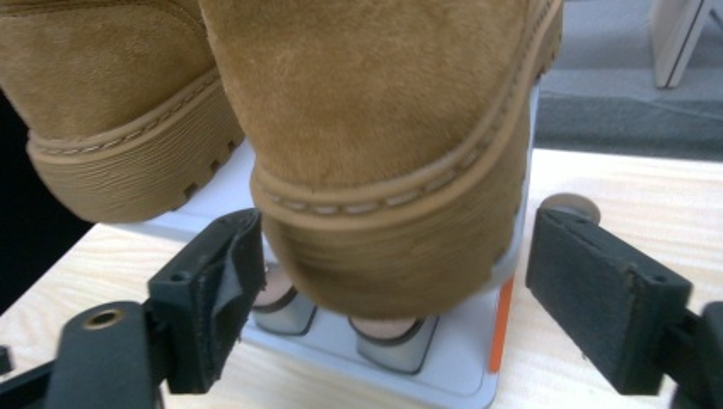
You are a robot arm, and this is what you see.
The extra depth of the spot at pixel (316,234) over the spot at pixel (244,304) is 3 cm.
